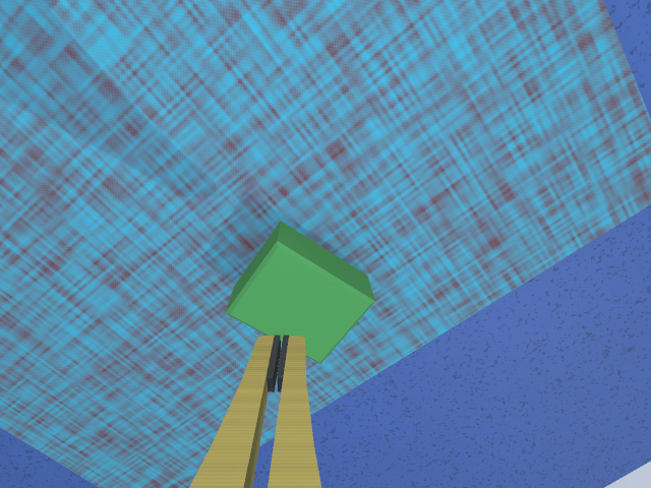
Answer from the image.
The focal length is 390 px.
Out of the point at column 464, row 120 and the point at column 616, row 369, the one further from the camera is the point at column 616, row 369.
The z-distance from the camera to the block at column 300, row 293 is 123 mm.
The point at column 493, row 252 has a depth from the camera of 142 mm.
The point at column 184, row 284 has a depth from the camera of 142 mm.
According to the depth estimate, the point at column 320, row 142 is 124 mm from the camera.
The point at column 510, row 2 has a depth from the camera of 110 mm.
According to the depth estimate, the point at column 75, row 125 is 118 mm from the camera.
